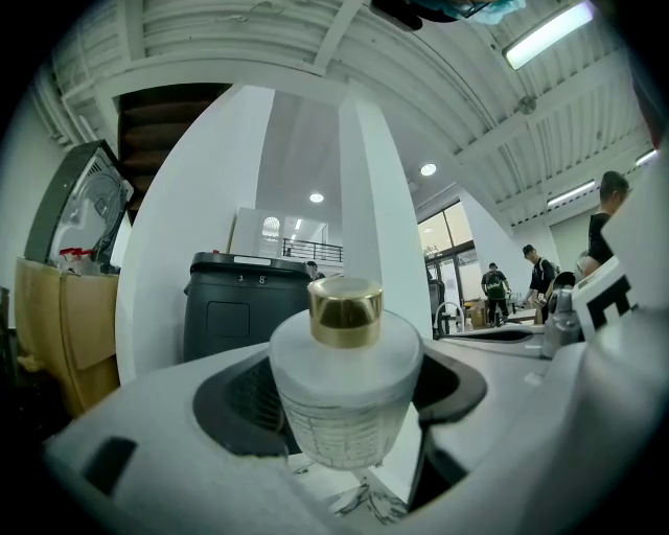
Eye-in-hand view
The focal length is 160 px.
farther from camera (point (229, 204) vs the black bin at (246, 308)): point (229, 204)
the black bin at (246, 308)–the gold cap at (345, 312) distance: 1.9 ft
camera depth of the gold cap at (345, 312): 0.2 ft
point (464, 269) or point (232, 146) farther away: point (464, 269)
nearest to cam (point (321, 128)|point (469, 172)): point (469, 172)
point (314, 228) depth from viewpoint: 22.4 ft
